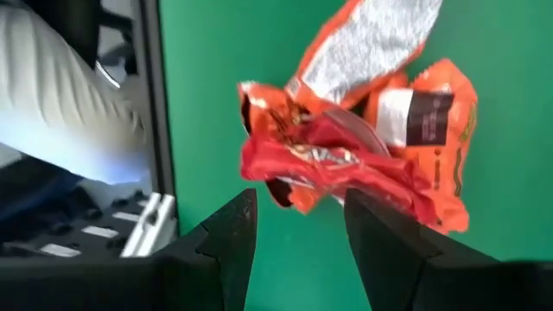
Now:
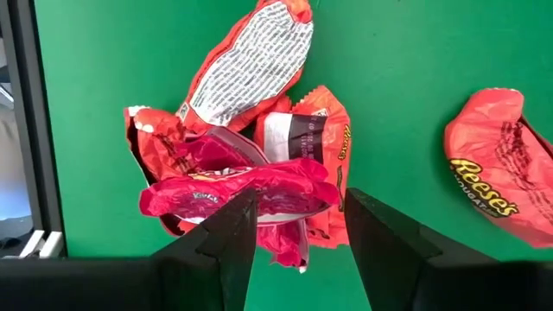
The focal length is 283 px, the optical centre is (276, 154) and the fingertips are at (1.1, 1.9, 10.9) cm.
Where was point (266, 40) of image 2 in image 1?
[387, 10]
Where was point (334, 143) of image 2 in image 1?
[456, 123]
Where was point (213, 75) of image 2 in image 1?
[328, 49]
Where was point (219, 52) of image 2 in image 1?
[336, 24]
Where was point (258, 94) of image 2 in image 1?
[375, 68]
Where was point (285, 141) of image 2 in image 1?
[403, 118]
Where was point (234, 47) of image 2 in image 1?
[351, 19]
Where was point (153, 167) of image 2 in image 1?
[262, 141]
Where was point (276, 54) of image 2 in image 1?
[399, 25]
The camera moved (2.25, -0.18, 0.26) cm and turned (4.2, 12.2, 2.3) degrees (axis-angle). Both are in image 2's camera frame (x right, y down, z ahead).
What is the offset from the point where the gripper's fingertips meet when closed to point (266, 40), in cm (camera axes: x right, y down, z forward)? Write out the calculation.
In image 1: (387, 10)
Lens distortion: small
Without the rotation = (387, 10) rotated by (-4.2, -12.2, -2.3) degrees = (315, 39)
Parallax in x = 315 − 266 = 49 px
Pixels from centre = 315 − 276 = 39 px
Depth = (focal length × move right − pixels from centre × move ahead) / parallax = (283 × 2.25 − 39 × 0.26) / 49 = (636.75 − 10.14) / 49 = 626.61 / 49 = 12.8 cm
Right of the camera = (x − centre x) × depth / focal length = (266 − 276) × 12.8 / 283 = -0.5 cm
Down from the camera = (y − centre y) × depth / focal length = (40 − 154) × 12.8 / 283 = -5.2 cm
Offset = (right, down, depth) − fingertips = (-0.5, -5.2, 12.8) − (1.1, 1.9, 10.9) = (-1.6, -7.1, 1.9) cm
Between the fingers? no
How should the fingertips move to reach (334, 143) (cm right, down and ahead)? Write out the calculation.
In image 1: (456, 123)
Lens distortion: small
Without the rotation = (456, 123) rotated by (-4.2, -12.2, -2.3) degrees = (379, 141)
Parallax in x = 379 − 334 = 45 px
Pixels from centre = 379 − 276 = 103 px
Depth = (focal length × move right − pixels from centre × move ahead) / parallax = (283 × 2.25 − 103 × 0.26) / 45 = (636.75 − 26.78) / 45 = 609.97 / 45 = 13.6 cm
Right of the camera = (x − centre x) × depth / focal length = (334 − 276) × 13.6 / 283 = 2.8 cm
Down from the camera = (y − centre y) × depth / focal length = (143 − 154) × 13.6 / 283 = -0.5 cm
Offset = (right, down, depth) − fingertips = (2.8, -0.5, 13.6) − (1.1, 1.9, 10.9) = (1.7, -2.4, 2.7) cm
Between the fingers? no
